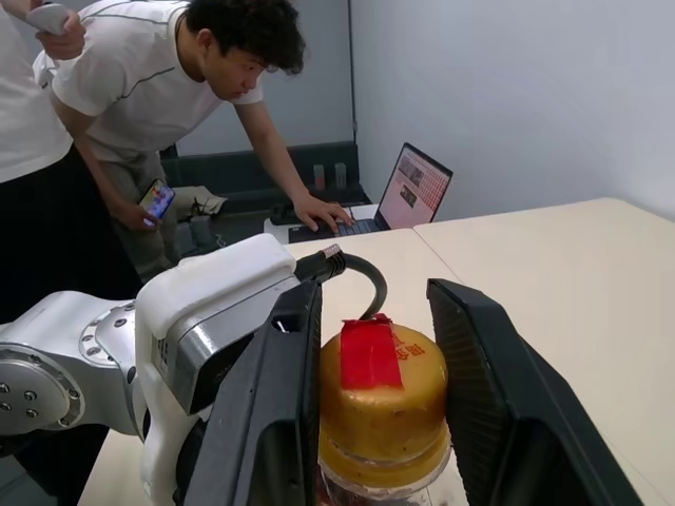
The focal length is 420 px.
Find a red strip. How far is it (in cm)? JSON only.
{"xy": [369, 363], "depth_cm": 8.3}
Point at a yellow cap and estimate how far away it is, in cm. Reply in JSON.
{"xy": [373, 427], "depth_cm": 7.7}
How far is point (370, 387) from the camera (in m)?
0.08
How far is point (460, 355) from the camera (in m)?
0.08
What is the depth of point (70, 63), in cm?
82.2
